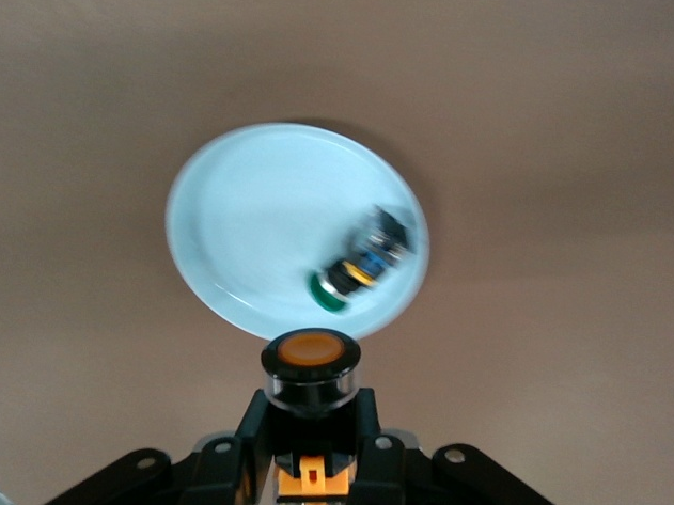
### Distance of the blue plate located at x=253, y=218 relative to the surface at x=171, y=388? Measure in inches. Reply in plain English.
Somewhere around 9.0 in.

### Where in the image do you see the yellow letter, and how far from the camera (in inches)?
The camera can't see the yellow letter from here.

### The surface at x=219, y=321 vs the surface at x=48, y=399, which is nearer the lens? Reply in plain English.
Should be the surface at x=219, y=321.

